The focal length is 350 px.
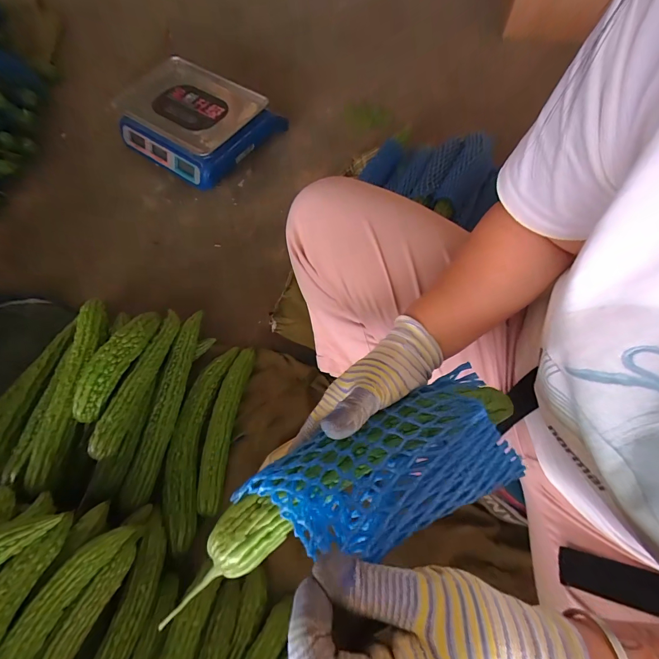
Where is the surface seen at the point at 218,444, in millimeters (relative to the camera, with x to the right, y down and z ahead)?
(-185, 191, 586)

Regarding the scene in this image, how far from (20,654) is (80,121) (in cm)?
112.6

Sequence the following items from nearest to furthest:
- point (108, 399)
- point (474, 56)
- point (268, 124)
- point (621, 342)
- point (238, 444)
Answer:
point (621, 342), point (108, 399), point (238, 444), point (268, 124), point (474, 56)

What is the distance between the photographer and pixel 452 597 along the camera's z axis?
172 mm

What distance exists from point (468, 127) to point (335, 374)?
129.9 cm

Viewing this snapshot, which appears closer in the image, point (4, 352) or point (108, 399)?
point (108, 399)

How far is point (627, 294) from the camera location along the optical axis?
19.2 centimetres

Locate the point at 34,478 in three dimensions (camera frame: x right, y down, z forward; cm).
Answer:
(-43.3, 21.9, 51.8)

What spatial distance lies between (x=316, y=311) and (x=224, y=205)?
51.1 cm

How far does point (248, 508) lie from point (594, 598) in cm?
30.9

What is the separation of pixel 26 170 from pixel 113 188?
216 millimetres

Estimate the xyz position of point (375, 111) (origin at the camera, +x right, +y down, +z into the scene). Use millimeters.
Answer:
(118, -562, 910)

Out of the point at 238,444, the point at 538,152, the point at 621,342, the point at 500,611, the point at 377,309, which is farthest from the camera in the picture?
the point at 238,444

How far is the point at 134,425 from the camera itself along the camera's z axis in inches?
22.51

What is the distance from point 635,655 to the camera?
181 millimetres

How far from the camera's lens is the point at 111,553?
447 mm

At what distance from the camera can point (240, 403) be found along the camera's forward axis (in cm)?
65.5

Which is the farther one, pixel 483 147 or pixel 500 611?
pixel 483 147

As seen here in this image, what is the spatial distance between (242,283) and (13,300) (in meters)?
0.456

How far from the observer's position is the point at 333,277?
42.1cm

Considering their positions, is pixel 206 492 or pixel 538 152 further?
pixel 206 492

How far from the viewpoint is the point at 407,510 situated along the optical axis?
217 mm

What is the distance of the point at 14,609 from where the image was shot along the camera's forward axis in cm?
38.1
